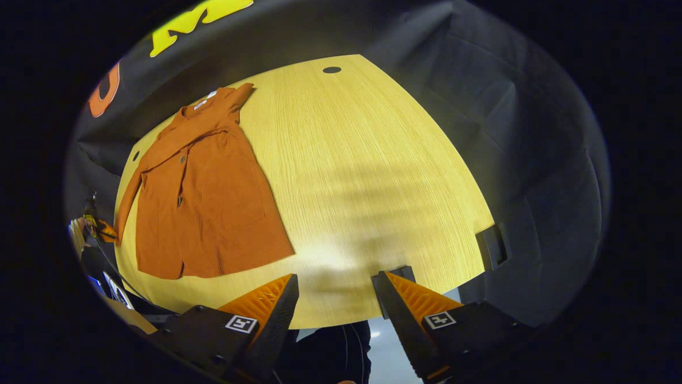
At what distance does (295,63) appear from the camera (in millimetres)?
500

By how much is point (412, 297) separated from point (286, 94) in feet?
1.74

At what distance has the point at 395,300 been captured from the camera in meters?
0.10

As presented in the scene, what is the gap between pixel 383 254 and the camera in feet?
0.79

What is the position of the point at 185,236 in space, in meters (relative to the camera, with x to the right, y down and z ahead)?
(-0.293, 0.093, 0.242)

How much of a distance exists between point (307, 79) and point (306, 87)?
0.189 ft

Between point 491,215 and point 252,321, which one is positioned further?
point 491,215

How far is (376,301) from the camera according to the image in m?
0.21

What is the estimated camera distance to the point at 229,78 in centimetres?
43.5

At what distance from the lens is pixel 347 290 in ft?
0.72

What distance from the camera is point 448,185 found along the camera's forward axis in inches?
10.86

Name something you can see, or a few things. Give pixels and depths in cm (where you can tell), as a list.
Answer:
- black bracket (493, 245)
- wooden table (358, 173): 29.5 cm
- orange ribbed garment (204, 196): 28.2 cm

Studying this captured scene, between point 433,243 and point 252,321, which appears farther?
point 433,243

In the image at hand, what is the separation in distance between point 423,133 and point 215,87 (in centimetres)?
69.6

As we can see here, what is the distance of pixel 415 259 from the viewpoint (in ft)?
0.76

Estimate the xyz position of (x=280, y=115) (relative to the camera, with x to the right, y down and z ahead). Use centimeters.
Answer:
(-13.9, -20.1, 37.3)

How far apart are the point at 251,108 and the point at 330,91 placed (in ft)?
0.71

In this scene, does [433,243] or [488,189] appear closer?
[433,243]
